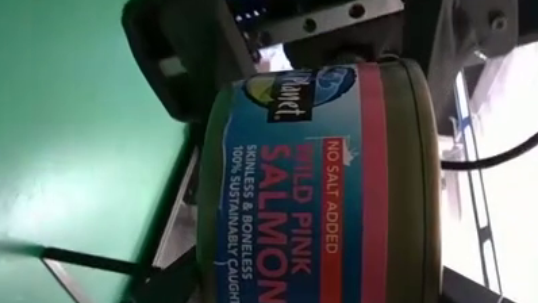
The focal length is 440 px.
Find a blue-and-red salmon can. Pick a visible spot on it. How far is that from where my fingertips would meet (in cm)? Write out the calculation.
Where the fingertips would meet: pixel (308, 265), depth ≈ 10.9 cm
Blue-and-red salmon can: pixel (318, 225), depth ≈ 8.1 cm
Ahead = object depth - fingertip depth = 8.1 - 10.9 = -2.8 cm
Right of the fingertips ≈ -0.1 cm
Down from the fingertips ≈ -1.2 cm
Distance = √(ahead² + right² + down²) = √((-2.8)² + (-0.1)² + (-1.2)²) = 3.0 cm
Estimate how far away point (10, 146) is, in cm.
29.8
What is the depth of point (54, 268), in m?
0.376
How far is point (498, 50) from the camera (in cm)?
15.7
